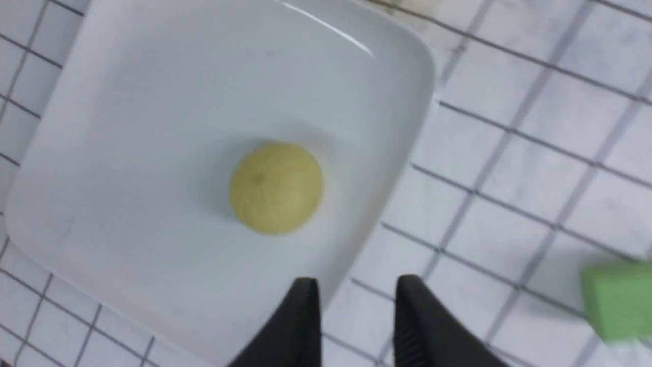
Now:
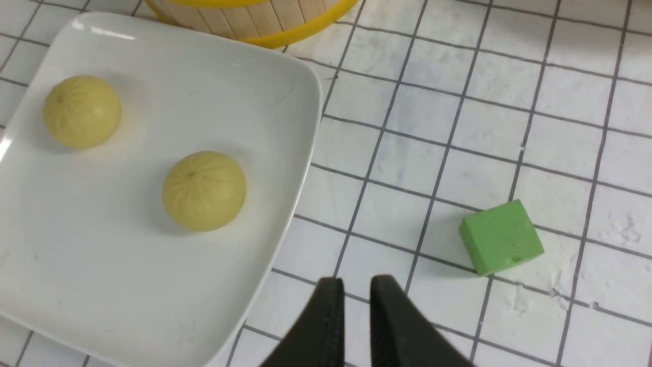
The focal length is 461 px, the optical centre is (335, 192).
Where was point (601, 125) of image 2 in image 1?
out of view
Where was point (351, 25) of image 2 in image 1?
out of view
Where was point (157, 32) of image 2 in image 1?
out of view
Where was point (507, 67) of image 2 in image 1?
out of view
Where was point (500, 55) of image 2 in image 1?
out of view
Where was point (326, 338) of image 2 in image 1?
on the gripper
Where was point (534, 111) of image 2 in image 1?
out of view
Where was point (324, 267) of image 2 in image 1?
hidden
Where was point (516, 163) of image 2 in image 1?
out of view
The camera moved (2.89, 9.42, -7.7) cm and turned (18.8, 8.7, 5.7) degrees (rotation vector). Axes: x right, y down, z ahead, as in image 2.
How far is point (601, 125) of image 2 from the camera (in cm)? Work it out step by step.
Same point in image 1: out of view, so can't triangulate
Depth ≈ 32.0 cm
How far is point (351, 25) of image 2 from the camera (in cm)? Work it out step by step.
Same point in image 1: out of view, so can't triangulate
Depth ≈ 37.6 cm
